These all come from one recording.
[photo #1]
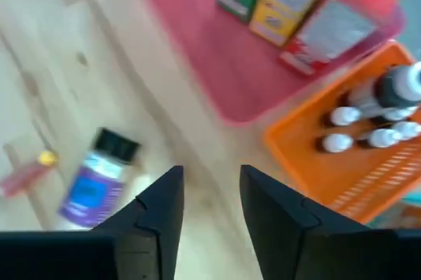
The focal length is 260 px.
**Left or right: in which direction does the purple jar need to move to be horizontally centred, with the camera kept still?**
right

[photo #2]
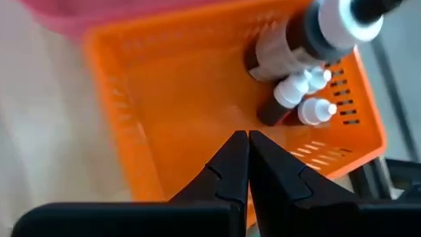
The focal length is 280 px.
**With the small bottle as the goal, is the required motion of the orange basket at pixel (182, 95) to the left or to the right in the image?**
right

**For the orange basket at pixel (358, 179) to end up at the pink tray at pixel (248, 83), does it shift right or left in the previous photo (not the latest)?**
left

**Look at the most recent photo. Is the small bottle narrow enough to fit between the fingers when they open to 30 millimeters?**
Yep

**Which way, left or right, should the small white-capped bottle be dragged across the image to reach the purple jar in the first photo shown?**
left

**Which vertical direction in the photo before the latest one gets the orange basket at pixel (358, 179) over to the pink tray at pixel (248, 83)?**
up

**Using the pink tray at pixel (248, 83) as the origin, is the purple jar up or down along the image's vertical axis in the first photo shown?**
down

